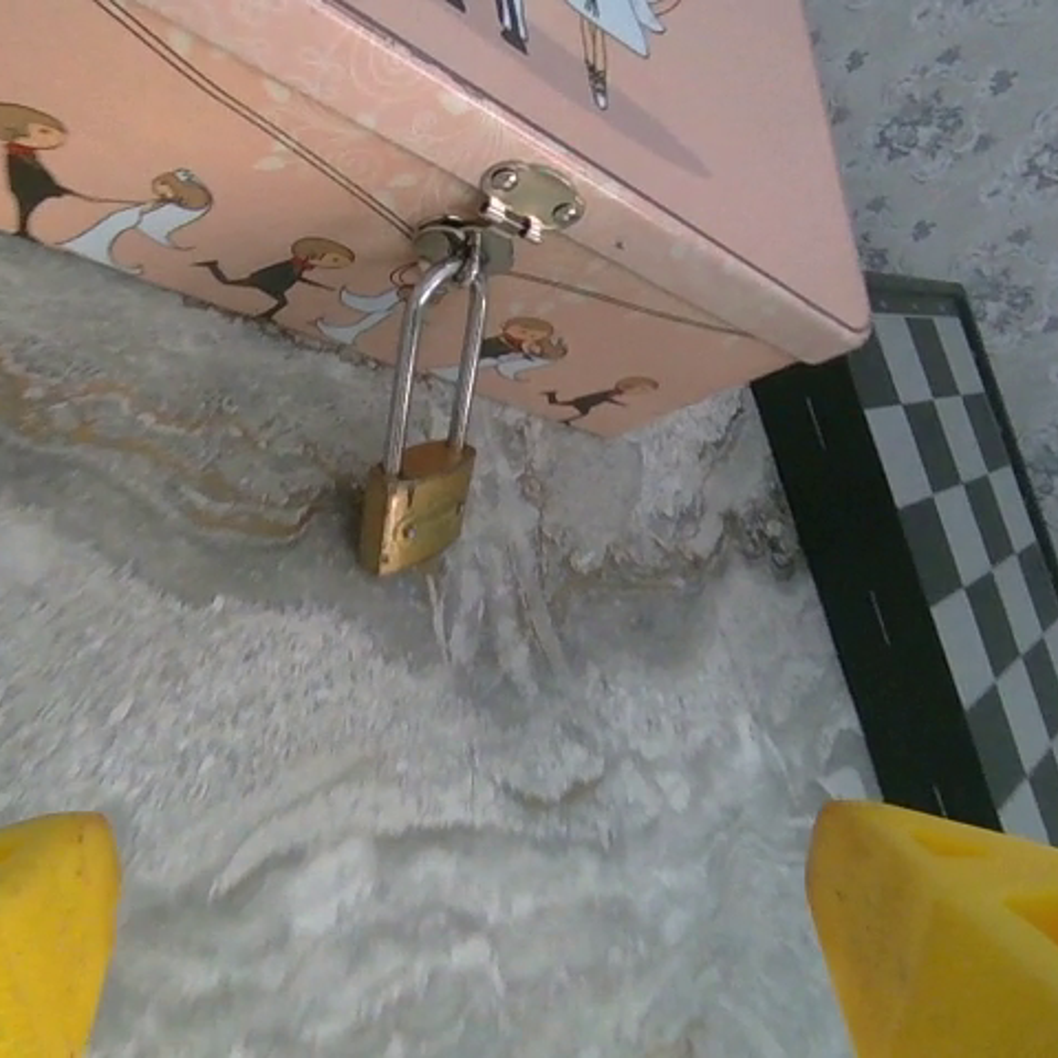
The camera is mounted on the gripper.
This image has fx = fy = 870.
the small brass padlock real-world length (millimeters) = 78
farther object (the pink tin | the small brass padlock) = small brass padlock
